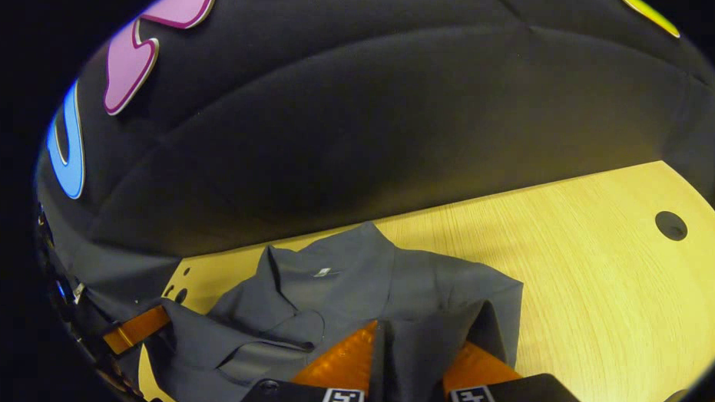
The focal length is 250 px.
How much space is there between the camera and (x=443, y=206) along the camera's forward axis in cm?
30.3

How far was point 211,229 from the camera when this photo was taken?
350 mm

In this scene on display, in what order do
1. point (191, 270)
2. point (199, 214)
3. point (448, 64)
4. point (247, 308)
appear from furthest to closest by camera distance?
point (191, 270) → point (199, 214) → point (247, 308) → point (448, 64)

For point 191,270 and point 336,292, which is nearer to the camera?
point 336,292

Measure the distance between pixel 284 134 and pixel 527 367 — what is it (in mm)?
296

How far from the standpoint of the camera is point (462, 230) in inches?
10.19

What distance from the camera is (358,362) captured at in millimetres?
86

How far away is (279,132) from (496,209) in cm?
25.6

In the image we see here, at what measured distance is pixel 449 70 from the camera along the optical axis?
0.509 ft

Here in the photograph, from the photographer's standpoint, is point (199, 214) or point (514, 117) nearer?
point (514, 117)

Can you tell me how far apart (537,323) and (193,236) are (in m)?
0.50

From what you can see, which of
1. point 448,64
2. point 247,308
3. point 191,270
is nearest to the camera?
point 448,64

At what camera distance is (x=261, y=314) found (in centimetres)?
26.2

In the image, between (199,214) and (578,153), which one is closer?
(578,153)

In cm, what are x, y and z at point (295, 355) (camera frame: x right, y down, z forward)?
(-6.9, 16.8, 19.3)

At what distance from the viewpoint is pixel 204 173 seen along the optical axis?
0.801 ft

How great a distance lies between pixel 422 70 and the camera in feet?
0.52

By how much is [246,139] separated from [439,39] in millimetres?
187

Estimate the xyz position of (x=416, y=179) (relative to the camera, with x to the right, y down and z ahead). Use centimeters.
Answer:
(6.2, -2.6, 25.7)

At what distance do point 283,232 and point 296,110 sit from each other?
0.708ft

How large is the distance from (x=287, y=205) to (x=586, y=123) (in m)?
0.36

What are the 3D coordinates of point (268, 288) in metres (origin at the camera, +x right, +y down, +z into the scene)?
(-0.118, 0.124, 0.285)

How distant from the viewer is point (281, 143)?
8.56 inches
